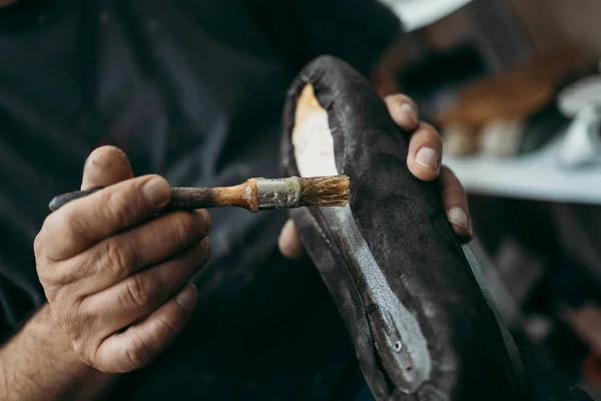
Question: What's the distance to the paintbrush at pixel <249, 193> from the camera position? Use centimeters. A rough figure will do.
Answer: Around 35 centimeters.

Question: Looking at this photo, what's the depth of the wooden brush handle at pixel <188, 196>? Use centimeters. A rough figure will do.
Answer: Around 35 centimeters.

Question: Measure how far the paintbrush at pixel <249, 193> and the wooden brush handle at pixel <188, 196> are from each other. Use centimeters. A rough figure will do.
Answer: Around 3 centimeters.

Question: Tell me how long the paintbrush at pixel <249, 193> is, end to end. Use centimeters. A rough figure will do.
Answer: Around 16 centimeters.

